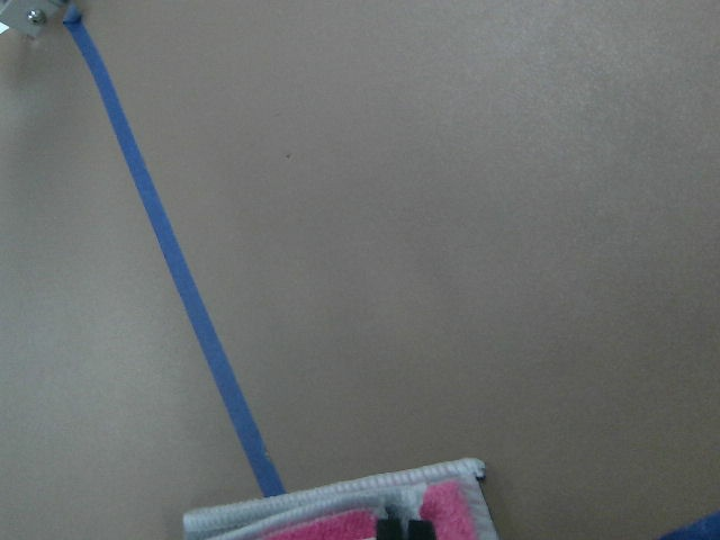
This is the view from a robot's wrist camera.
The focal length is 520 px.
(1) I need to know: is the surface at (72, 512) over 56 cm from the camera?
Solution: Nope.
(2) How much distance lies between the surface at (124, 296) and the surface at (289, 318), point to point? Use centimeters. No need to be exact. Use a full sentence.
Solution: The estimated distance from the surface at (289, 318) to the surface at (124, 296) is 10 cm.
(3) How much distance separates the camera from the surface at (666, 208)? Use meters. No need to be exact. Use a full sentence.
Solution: From where the picture was taken, the surface at (666, 208) is about 0.16 m away.
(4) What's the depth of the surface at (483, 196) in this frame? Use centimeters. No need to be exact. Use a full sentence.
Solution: Along the camera's viewing axis, the surface at (483, 196) is 18 cm out.
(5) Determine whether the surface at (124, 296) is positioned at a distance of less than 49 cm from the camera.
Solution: Yep.
